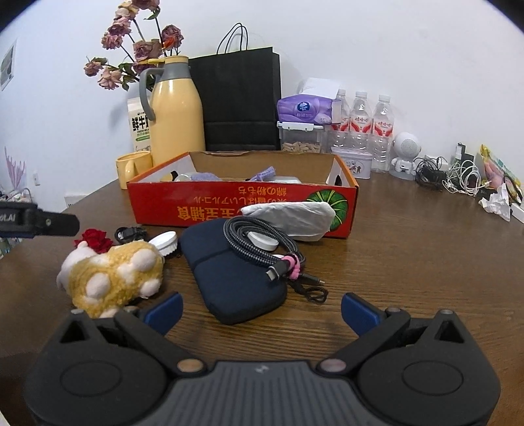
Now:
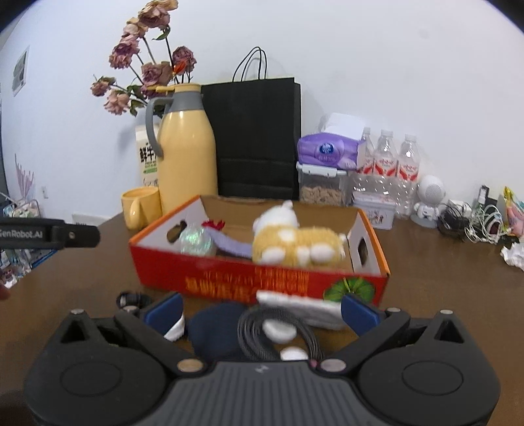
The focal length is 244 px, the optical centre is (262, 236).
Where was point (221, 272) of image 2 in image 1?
[209, 197]
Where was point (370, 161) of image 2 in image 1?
[346, 119]
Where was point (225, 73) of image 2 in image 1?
[209, 47]
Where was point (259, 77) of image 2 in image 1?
[241, 49]
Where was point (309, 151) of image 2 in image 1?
[288, 110]
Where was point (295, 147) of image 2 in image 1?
[275, 108]
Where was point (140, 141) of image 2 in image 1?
[132, 112]
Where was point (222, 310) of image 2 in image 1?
[211, 224]
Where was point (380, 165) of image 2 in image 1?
[356, 123]
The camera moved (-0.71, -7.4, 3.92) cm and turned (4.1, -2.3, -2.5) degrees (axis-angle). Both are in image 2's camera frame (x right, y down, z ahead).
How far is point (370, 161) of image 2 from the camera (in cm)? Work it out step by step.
Match in image 1: (346, 119)
Lens distortion: too large to triangulate
Estimated depth ≈ 54.3 cm
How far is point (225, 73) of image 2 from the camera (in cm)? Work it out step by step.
Match in image 1: (209, 47)
Lens distortion: too large to triangulate
Estimated depth ≈ 58.5 cm
